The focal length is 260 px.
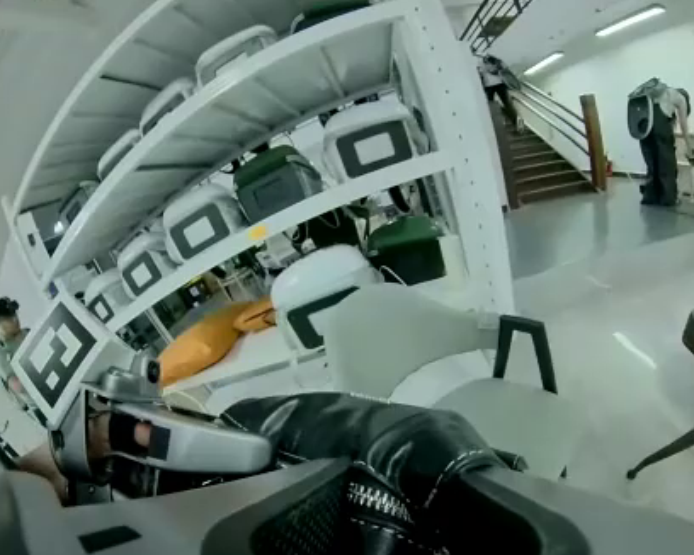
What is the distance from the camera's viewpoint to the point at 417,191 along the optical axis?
1216 mm

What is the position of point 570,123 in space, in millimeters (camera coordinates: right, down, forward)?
(2863, -2312, 2572)

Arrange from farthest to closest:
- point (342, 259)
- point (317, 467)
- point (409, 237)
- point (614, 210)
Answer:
point (614, 210)
point (409, 237)
point (342, 259)
point (317, 467)

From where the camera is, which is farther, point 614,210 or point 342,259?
point 614,210

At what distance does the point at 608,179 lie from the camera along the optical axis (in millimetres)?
2392

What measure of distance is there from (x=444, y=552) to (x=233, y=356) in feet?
3.56

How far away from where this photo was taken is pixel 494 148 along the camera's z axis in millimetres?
2758

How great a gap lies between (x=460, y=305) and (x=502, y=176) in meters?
2.98

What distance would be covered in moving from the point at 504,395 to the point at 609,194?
11.370ft

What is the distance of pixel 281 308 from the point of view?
736 millimetres

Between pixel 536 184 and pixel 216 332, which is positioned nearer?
pixel 216 332

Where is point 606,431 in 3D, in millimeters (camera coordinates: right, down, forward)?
(970, 542, 548)

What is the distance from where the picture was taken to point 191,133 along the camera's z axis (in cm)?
83.9

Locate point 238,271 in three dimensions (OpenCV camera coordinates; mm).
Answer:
(-1538, -116, 3684)

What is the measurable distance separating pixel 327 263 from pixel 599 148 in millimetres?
3808

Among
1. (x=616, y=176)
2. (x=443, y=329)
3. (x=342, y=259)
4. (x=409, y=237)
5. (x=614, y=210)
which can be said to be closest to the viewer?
(x=443, y=329)

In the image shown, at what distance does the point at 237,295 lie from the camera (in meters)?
3.58

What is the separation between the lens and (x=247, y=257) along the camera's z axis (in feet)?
12.05

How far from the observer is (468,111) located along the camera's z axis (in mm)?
579

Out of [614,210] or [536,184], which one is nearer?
[614,210]

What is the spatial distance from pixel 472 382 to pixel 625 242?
2027 millimetres

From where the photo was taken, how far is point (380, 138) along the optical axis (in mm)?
840

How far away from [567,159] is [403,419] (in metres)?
4.42
